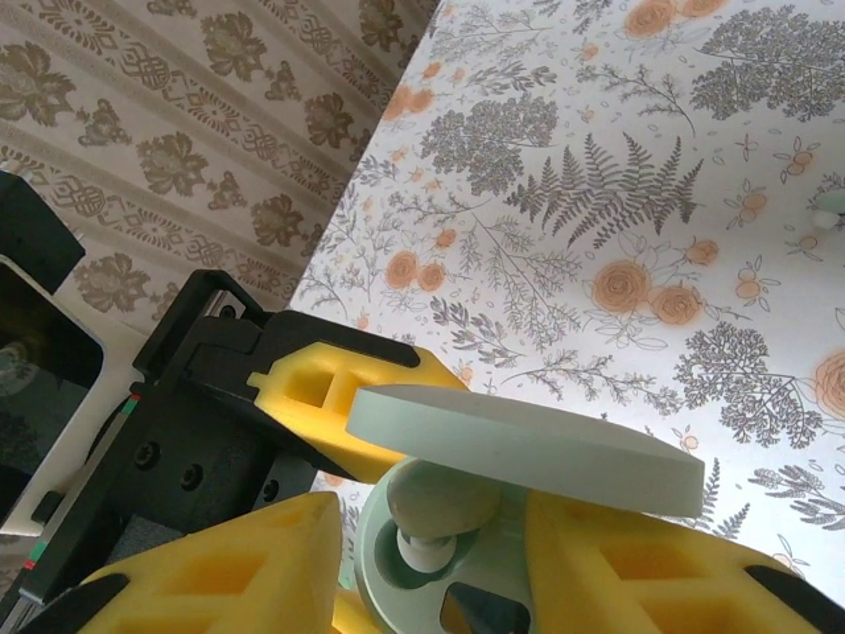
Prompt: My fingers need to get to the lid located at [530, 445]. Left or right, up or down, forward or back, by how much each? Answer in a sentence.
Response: Seen from the gripper's frame, the fingertips reach the lid located at [530, 445] by moving 1.3 cm to the right, 2.7 cm up and 1.4 cm back.

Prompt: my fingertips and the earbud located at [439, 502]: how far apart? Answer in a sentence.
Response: Right now, the earbud located at [439, 502] is 0.3 cm from the gripper tips.

